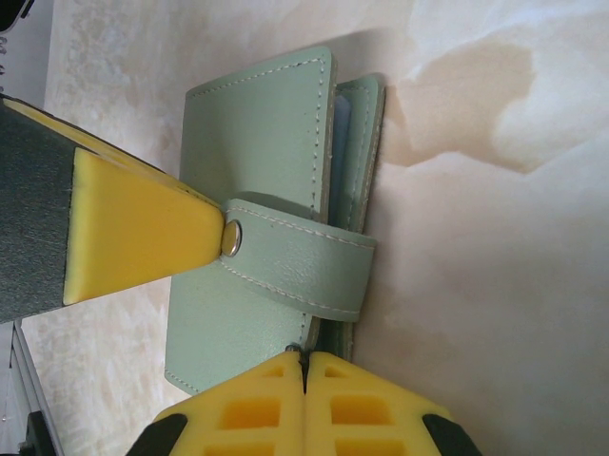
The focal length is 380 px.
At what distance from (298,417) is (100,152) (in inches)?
2.98

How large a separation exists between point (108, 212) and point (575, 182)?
0.311 feet

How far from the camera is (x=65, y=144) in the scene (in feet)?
0.26

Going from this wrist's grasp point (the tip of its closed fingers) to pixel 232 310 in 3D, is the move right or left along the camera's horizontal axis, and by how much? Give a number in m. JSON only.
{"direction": "left", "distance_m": 0.022}

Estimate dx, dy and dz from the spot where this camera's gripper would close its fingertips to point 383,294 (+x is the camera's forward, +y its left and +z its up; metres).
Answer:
(0.001, -0.019, 0.019)

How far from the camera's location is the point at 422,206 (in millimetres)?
88

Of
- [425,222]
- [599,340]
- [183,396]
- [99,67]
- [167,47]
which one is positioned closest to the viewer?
[599,340]

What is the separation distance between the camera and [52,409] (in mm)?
341

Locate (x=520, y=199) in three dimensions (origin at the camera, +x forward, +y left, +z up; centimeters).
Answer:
(7.3, -4.2, 0.6)

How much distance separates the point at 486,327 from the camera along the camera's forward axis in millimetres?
76

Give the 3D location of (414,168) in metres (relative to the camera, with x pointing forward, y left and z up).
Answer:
(0.090, -0.026, 0.015)

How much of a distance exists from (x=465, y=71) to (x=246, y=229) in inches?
2.52

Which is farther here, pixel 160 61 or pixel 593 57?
pixel 160 61

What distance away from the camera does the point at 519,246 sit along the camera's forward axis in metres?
0.07

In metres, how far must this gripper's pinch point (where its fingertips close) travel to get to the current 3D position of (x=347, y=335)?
0.01

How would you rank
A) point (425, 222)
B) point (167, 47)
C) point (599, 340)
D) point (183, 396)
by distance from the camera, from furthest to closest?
1. point (167, 47)
2. point (183, 396)
3. point (425, 222)
4. point (599, 340)

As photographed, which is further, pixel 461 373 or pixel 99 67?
pixel 99 67

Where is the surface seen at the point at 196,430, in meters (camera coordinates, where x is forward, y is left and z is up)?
(0.059, 0.017, -0.032)

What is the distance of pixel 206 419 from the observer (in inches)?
2.44

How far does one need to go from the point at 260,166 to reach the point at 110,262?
4.5 cm

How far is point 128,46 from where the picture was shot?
239 mm

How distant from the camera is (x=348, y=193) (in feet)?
0.32

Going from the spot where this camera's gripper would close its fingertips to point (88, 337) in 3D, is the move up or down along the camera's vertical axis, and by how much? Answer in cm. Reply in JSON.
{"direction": "down", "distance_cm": 4.2}

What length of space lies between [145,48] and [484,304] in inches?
9.02

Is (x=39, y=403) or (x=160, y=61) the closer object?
(x=160, y=61)

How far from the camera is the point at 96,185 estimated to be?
0.269 ft
